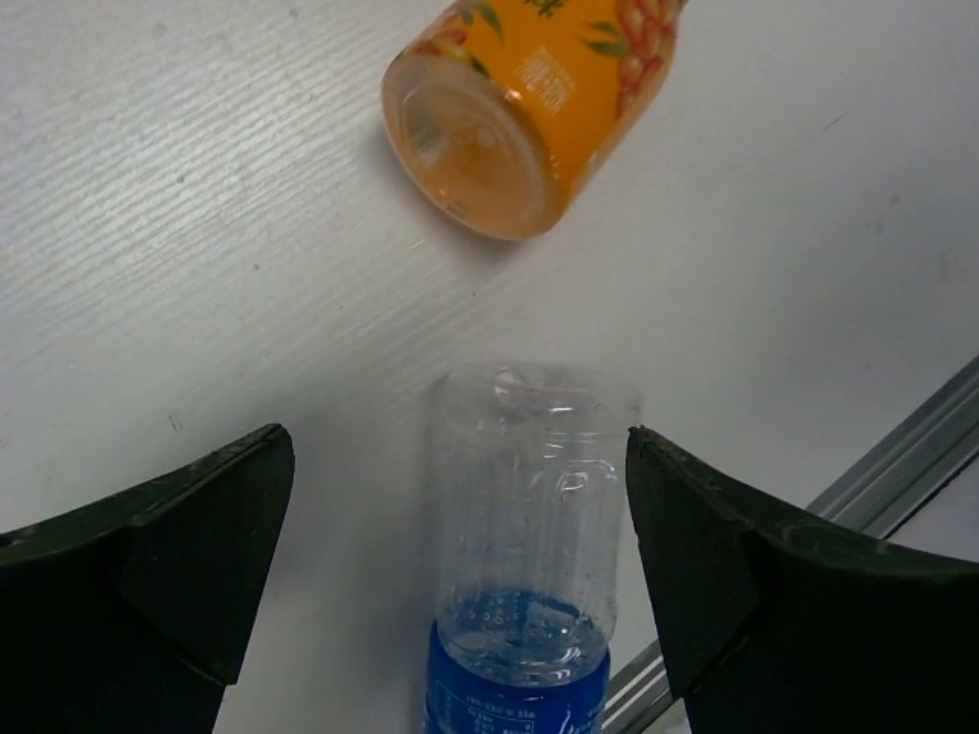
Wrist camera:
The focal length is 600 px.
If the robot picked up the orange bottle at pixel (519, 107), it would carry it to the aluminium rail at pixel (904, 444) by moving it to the right in the frame.
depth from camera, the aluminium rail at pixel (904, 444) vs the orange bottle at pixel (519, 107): farther
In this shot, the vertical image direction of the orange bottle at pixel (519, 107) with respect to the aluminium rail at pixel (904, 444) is up.
